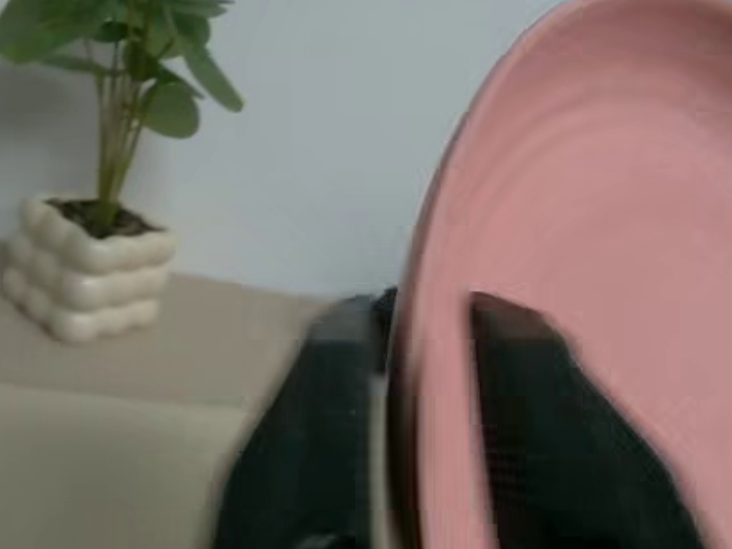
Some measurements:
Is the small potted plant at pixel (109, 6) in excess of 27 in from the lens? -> no
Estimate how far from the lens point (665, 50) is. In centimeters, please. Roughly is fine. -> 15 cm
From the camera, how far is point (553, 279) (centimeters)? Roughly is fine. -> 14 cm
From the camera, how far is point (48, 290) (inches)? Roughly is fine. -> 19 in
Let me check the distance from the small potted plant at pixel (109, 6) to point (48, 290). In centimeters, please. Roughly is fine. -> 19 cm
